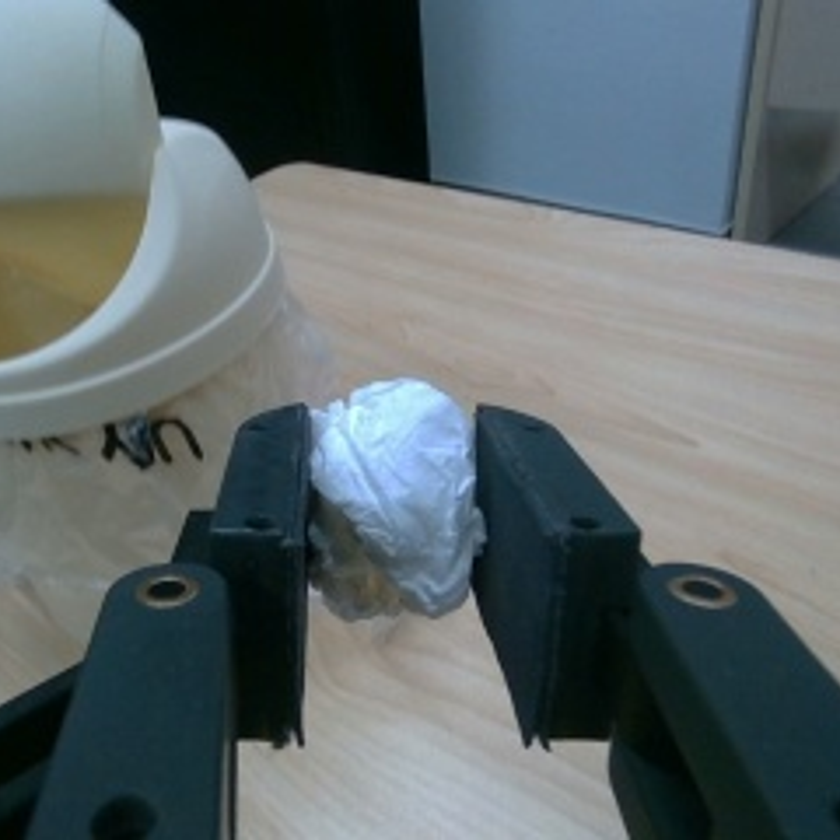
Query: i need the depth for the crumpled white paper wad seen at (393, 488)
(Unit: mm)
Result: 92mm
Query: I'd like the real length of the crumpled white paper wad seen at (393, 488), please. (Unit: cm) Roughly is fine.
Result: 3cm
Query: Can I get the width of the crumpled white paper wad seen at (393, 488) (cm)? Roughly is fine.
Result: 2cm
